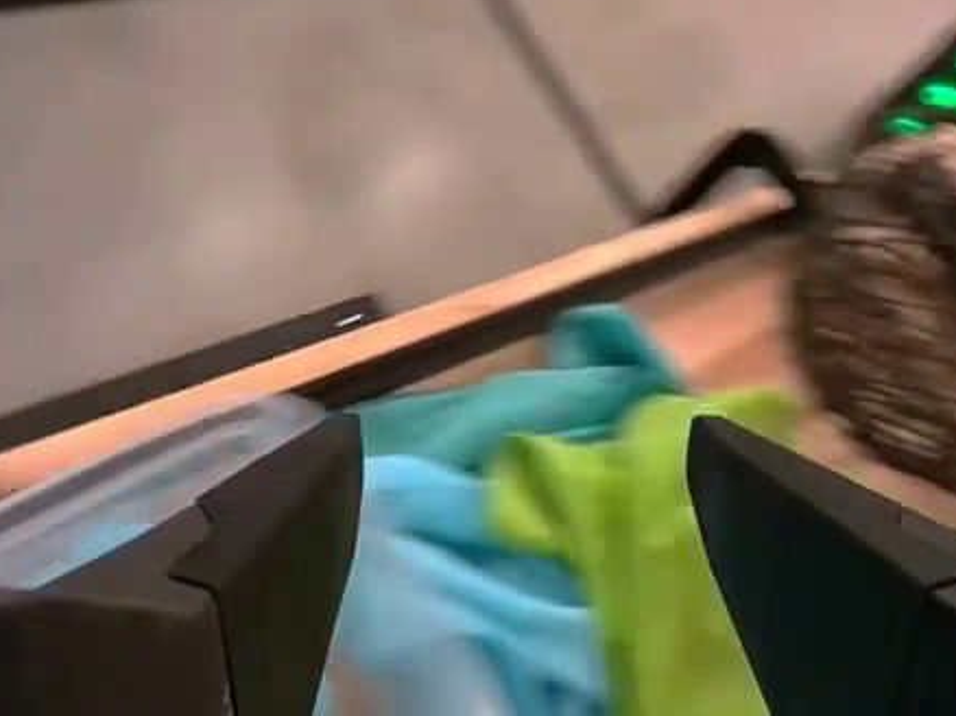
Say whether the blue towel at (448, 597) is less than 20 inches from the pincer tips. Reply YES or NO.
YES
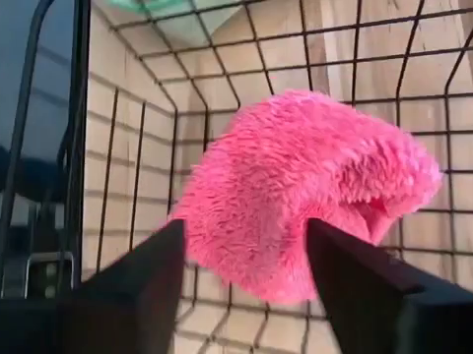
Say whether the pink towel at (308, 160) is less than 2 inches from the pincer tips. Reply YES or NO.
YES
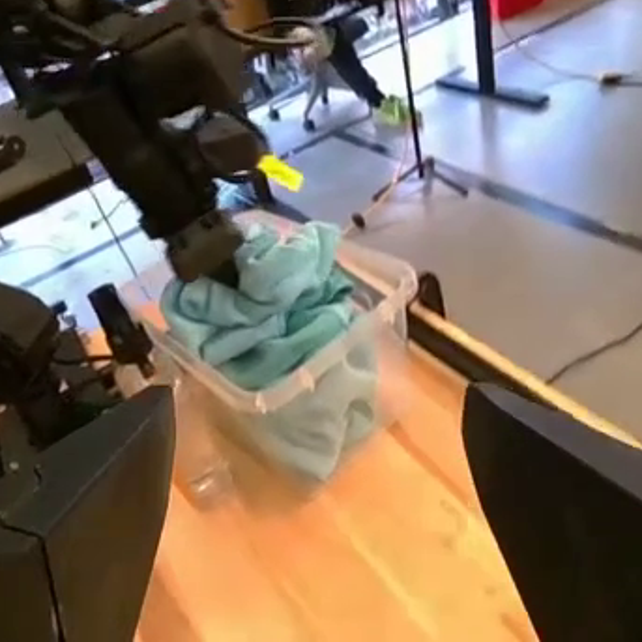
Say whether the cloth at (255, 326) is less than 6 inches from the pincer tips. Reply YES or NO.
NO
